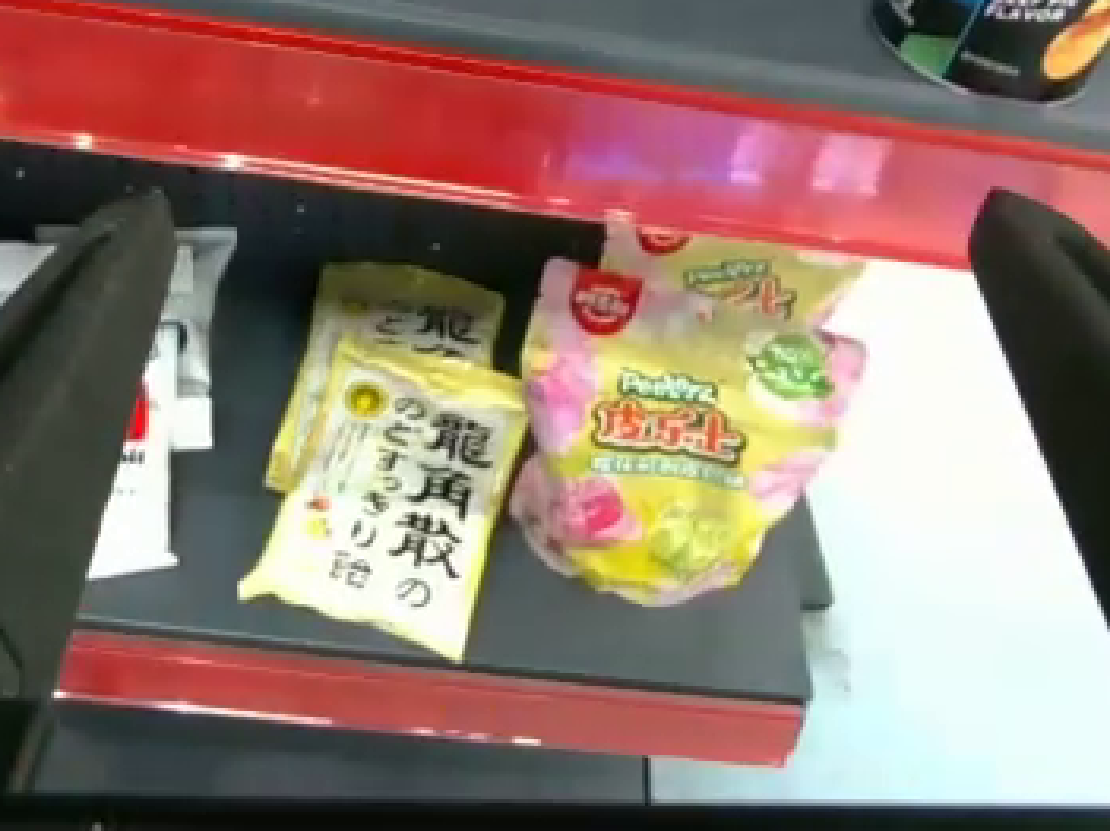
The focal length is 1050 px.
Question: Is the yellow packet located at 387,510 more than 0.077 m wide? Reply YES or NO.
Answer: YES

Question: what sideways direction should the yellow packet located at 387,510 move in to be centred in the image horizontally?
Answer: right

